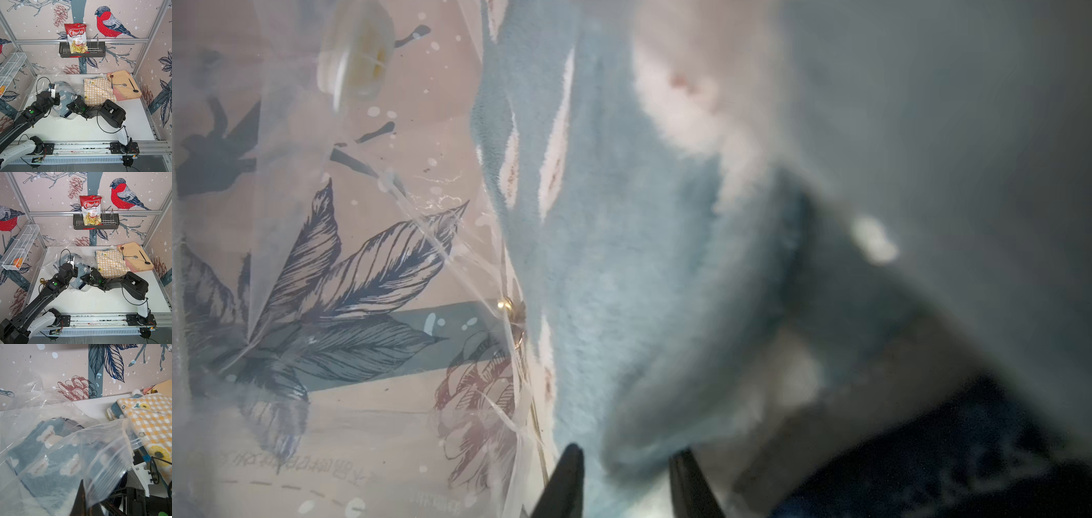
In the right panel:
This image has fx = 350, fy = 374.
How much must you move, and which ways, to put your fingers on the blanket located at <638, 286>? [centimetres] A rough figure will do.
right by 0 cm / up by 4 cm / forward by 1 cm
